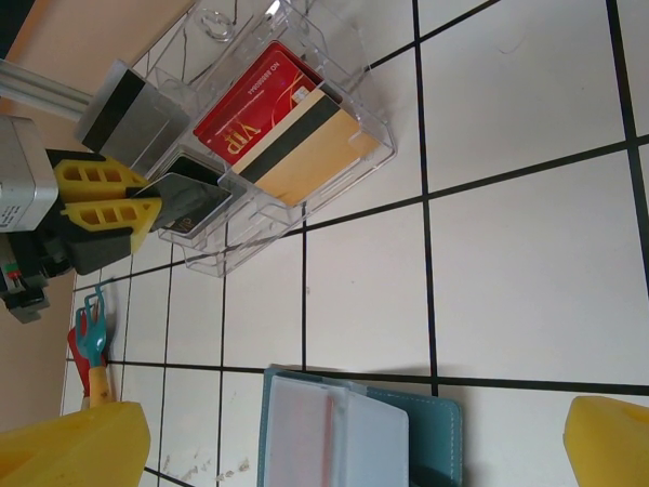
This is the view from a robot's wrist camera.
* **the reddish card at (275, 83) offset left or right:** left by 4 centimeters
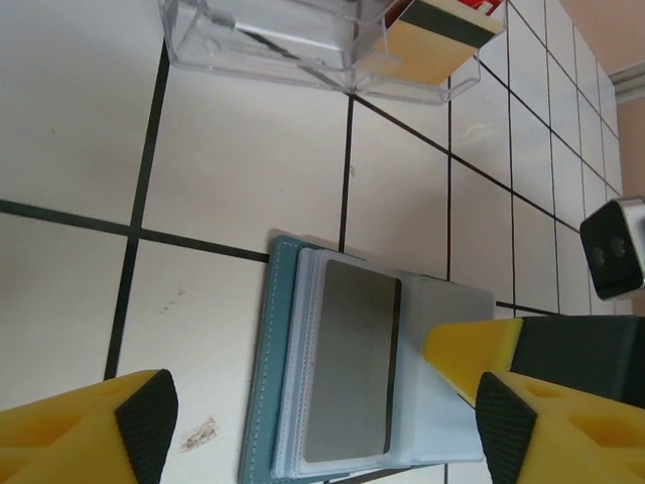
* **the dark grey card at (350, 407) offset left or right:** right by 1 centimeter
